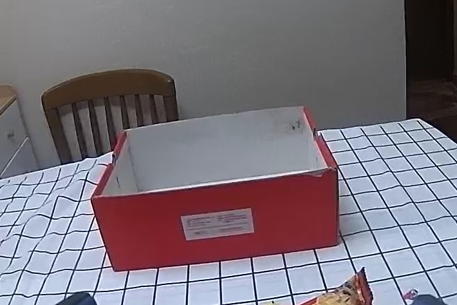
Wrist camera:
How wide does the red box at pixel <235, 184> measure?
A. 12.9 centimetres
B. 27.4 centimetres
B
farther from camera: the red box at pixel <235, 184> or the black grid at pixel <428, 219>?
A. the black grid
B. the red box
A
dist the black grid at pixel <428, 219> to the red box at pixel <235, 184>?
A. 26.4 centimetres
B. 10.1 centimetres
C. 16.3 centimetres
A
